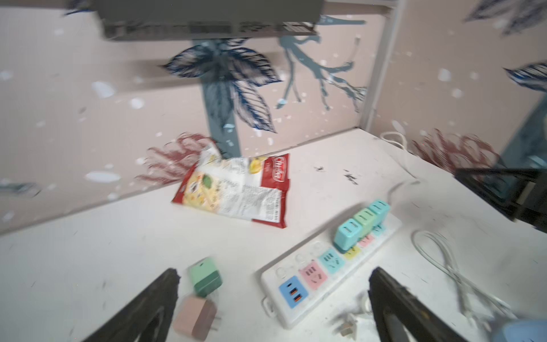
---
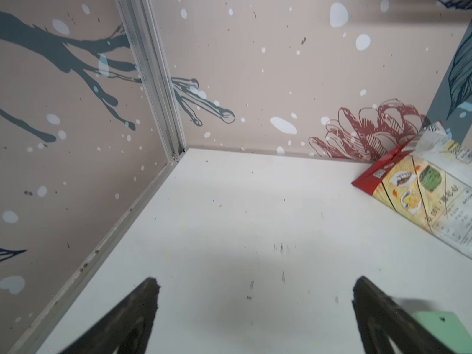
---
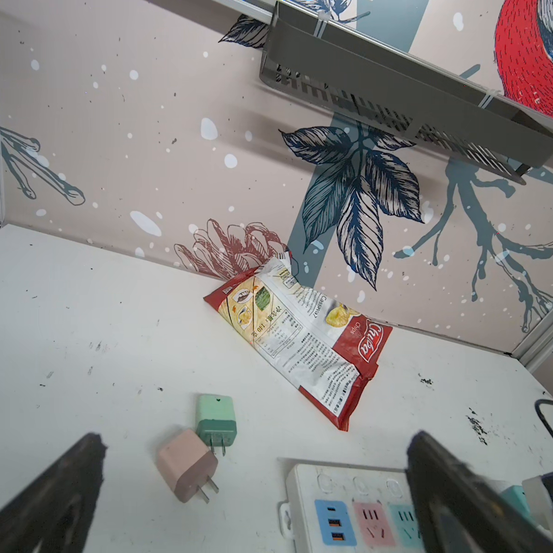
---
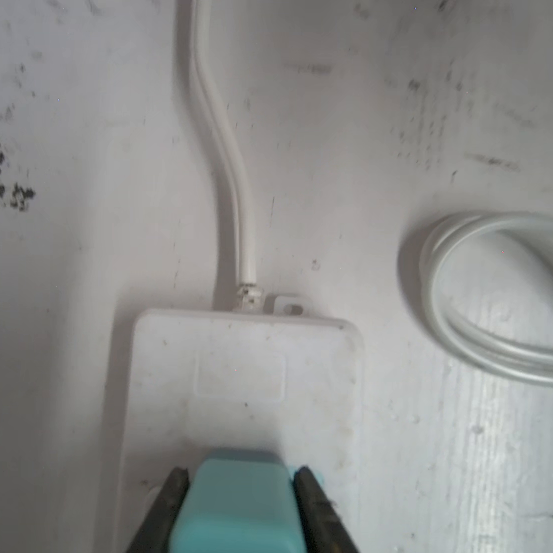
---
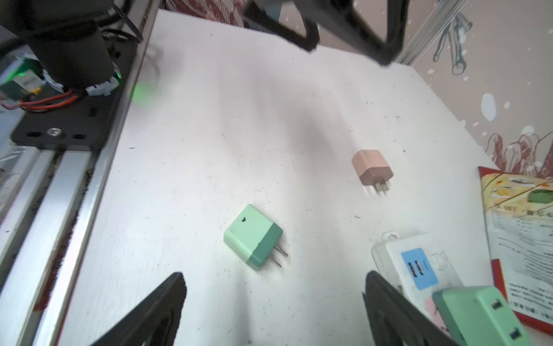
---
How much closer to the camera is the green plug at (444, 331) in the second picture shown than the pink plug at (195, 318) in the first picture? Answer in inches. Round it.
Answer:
3 inches
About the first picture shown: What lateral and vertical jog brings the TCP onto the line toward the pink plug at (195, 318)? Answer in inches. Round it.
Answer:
4 inches left, 8 inches down
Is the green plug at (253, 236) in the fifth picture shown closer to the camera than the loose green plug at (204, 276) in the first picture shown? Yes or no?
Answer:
Yes
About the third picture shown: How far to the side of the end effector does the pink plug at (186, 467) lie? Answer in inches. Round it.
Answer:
2 inches left
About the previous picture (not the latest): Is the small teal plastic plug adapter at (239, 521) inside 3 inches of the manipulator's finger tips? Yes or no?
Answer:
Yes
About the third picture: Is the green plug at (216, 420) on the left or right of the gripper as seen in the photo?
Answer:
Left
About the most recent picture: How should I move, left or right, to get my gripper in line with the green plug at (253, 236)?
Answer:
Left
